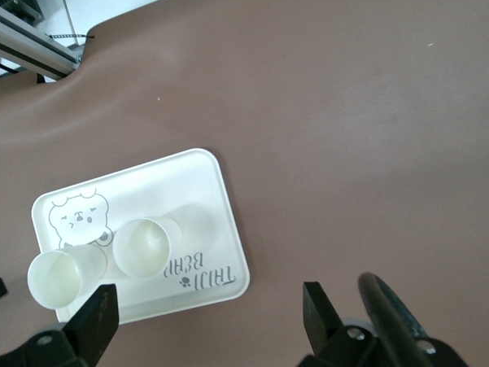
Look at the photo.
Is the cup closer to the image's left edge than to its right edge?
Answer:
yes
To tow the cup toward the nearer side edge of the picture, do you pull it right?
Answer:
no
